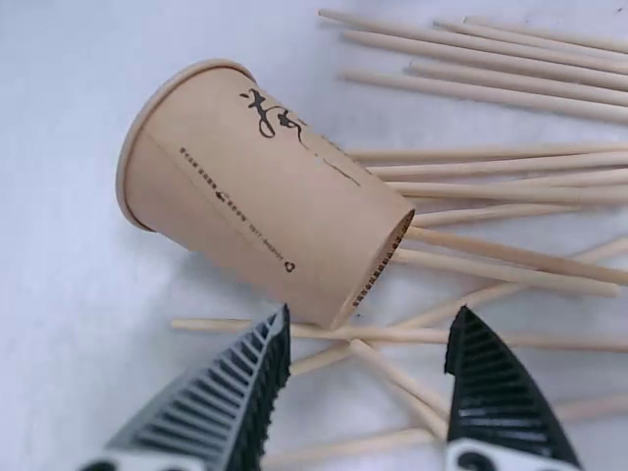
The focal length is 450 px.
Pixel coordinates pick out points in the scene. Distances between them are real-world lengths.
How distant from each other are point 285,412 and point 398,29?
0.557 feet

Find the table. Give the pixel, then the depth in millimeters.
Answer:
[59, 323], 194 millimeters

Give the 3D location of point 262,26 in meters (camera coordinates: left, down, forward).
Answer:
(0.021, -0.102, 0.224)

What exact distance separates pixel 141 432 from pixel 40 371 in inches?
5.14

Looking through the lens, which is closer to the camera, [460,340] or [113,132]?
[460,340]

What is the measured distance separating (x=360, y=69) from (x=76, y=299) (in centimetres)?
16.2

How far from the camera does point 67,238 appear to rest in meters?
0.208

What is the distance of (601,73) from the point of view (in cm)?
17.4

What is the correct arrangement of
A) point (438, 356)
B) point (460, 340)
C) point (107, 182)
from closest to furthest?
point (460, 340) < point (438, 356) < point (107, 182)

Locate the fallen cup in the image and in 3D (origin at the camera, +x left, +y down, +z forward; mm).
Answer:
(264, 227), at (11, -1, 121)

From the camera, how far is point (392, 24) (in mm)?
205

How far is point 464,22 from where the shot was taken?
0.197 meters

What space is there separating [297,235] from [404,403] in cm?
7.5

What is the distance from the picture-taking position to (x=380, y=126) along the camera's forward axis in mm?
191

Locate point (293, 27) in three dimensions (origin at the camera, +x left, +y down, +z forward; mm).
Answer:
(5, -99, 219)

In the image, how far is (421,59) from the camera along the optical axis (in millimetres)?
197

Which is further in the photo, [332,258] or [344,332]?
[344,332]

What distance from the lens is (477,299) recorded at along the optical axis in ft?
0.523

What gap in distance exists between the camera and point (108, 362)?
183 mm
